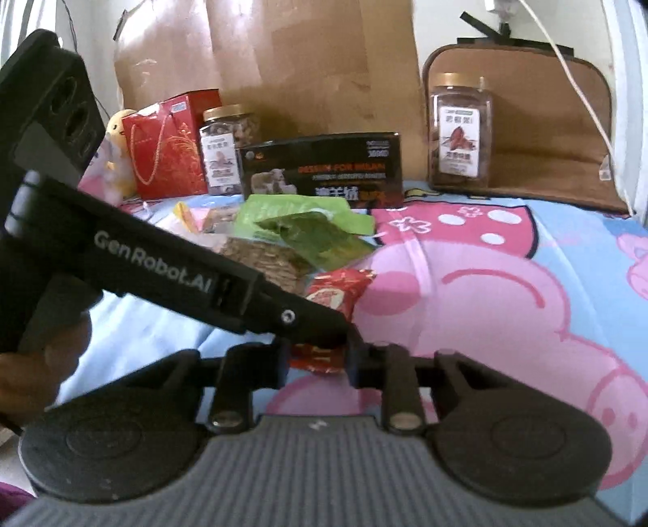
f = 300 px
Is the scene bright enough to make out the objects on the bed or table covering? Yes, the scene is brightly lit and the objects are easy to make out.
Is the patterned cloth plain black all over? No, it is light blue with pink cartoon designs.
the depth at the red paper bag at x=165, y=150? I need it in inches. approx. 19.3 in
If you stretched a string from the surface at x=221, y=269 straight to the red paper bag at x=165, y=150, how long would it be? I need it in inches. approx. 20.8 in
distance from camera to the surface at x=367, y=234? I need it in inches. approx. 10.6 in
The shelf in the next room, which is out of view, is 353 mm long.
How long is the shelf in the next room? 353 mm
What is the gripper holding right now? The gripper does not appear to be holding anything.
